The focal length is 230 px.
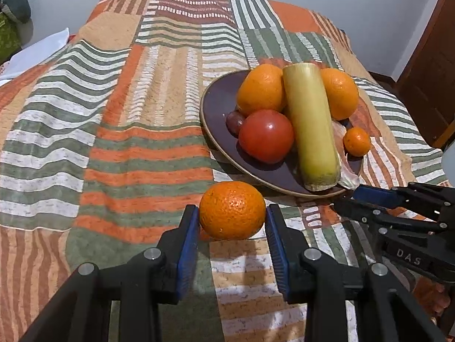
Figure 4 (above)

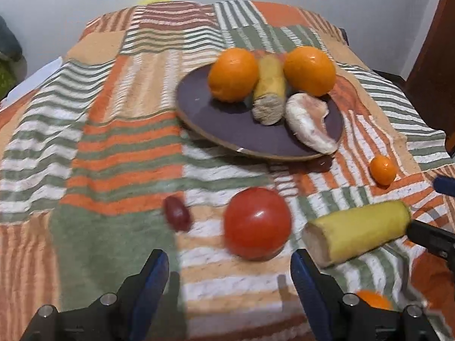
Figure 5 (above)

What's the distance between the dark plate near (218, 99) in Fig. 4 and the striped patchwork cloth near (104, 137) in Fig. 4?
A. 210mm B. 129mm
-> B
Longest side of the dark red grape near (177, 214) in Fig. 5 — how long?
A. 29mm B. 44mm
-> A
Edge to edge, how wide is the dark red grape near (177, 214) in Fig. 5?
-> 18mm
